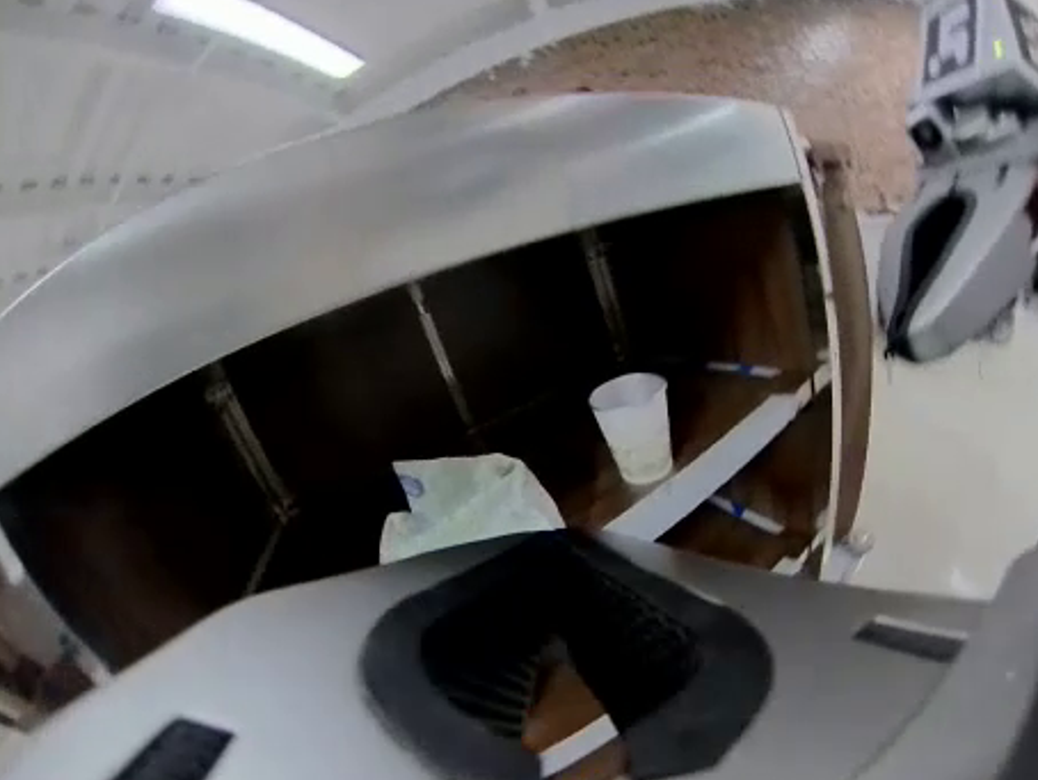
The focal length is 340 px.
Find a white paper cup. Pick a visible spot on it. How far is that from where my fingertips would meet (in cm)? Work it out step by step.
Where the fingertips would meet: pixel (558, 522), depth ≈ 11.0 cm
White paper cup: pixel (636, 417), depth ≈ 27.3 cm
Ahead = object depth - fingertip depth = 27.3 - 11.0 = 16.3 cm
Right of the fingertips ≈ 7.5 cm
Down from the fingertips ≈ -1.0 cm
Total distance = √(ahead² + right² + down²) = √(16.3² + 7.5² + (-1.0)²) = 18.0 cm
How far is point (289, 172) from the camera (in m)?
0.115
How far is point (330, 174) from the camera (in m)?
0.123
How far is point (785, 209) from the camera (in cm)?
31.9
